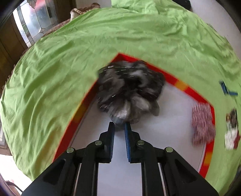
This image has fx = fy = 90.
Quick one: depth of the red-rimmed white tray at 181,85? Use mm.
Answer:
153
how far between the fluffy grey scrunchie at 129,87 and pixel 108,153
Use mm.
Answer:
73
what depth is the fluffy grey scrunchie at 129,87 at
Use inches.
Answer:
4
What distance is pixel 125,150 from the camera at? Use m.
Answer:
0.11
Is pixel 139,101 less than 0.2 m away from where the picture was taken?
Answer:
Yes.
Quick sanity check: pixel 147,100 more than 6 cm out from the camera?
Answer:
Yes.
